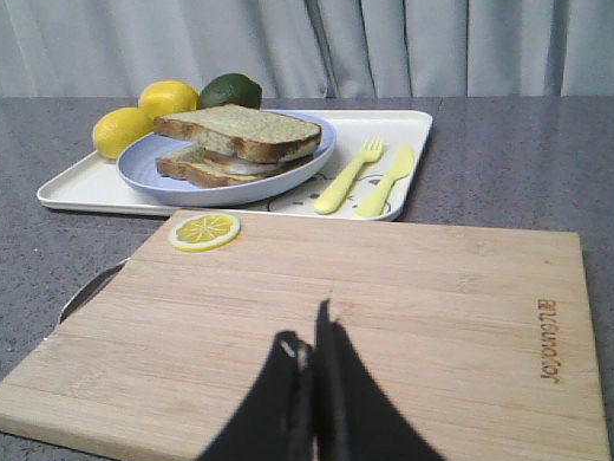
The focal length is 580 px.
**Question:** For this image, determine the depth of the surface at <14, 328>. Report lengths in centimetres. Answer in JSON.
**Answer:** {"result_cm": 43}

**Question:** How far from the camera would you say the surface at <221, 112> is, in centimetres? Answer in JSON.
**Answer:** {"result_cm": 60}

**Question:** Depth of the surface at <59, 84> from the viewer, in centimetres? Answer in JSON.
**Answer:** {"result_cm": 96}

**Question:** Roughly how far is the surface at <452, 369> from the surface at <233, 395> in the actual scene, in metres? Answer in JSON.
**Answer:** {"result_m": 0.12}

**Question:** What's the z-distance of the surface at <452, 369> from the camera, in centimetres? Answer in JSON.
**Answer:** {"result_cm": 32}

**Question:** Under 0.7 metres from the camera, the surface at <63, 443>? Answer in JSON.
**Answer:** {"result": true}

